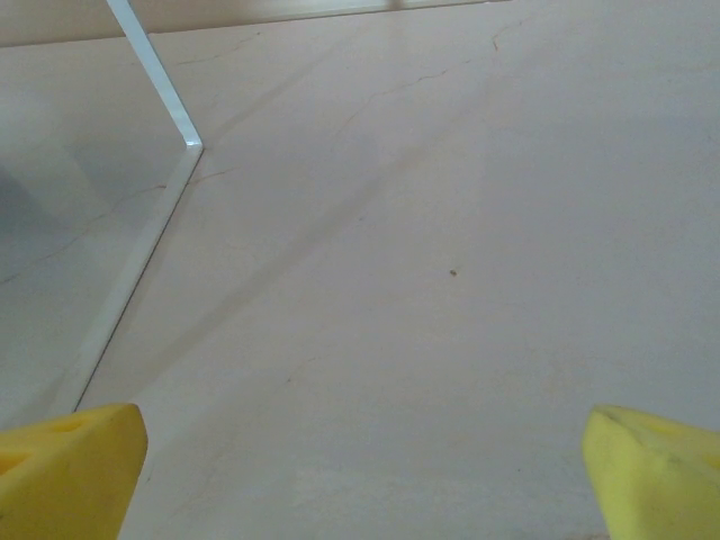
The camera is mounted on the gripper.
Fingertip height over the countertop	6.9 cm
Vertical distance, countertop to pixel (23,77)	0.0 cm
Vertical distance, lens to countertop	16.2 cm
